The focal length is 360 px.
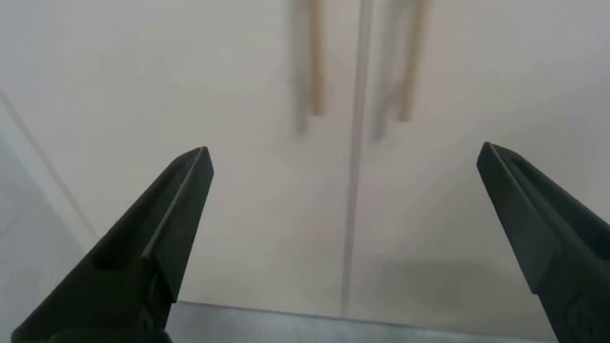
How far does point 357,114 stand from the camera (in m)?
0.374

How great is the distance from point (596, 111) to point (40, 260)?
72.3 cm

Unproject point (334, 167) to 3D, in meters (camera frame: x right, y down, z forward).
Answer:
(0.036, -0.005, 0.429)

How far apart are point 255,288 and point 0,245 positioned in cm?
36.8

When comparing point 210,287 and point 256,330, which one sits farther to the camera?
point 256,330

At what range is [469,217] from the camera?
18.10 inches

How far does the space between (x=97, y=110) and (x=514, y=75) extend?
429 mm

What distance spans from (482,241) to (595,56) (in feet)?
0.902

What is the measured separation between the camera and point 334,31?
0.318 m

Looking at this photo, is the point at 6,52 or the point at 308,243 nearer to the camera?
the point at 6,52

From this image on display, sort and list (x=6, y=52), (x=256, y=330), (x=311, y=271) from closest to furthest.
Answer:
(x=6, y=52) → (x=311, y=271) → (x=256, y=330)

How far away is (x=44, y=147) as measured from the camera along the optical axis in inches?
17.85

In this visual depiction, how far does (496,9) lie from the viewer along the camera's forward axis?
286 millimetres

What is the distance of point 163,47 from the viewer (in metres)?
0.345

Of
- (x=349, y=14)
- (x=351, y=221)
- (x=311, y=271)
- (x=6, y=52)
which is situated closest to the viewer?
(x=349, y=14)

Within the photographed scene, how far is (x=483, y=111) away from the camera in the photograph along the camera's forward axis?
351mm

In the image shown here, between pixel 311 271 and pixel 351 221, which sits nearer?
pixel 351 221

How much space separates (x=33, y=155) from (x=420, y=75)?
1.553 ft

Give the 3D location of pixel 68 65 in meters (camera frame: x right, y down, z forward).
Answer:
(-0.238, -0.106, 0.370)

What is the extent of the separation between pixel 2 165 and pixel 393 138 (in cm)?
49.0

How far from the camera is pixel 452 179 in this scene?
1.372 feet

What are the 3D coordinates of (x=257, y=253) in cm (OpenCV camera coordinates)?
(-7.4, 13.0, 57.1)

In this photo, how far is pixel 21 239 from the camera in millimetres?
503
